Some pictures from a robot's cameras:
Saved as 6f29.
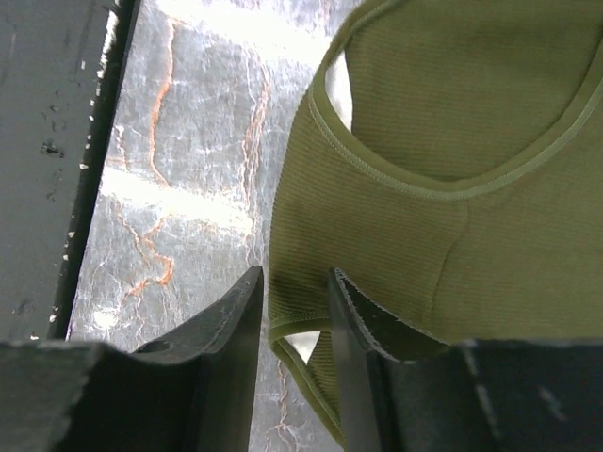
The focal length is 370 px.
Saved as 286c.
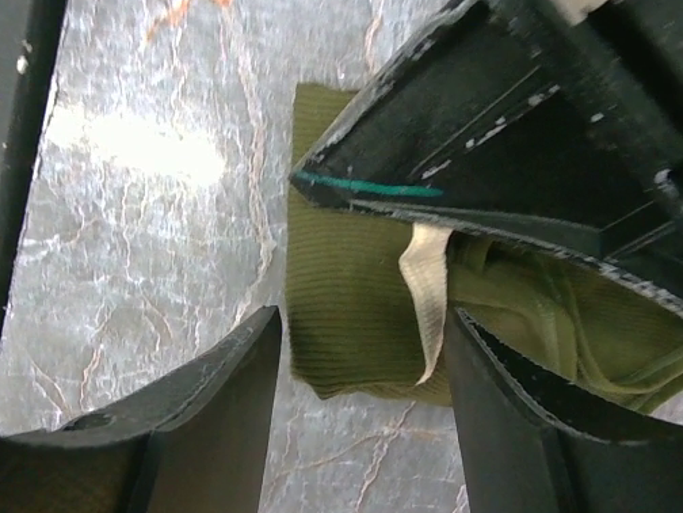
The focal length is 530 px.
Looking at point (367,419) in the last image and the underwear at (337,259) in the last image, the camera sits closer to the underwear at (337,259) in the last image.
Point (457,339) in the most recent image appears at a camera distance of 127 mm.
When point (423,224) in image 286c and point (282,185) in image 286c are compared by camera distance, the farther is point (282,185) in image 286c.
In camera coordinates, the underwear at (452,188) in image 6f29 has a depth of 151 mm.
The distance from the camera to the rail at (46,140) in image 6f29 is 160 mm.
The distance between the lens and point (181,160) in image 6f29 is 162 mm.
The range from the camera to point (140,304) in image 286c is 177 mm.
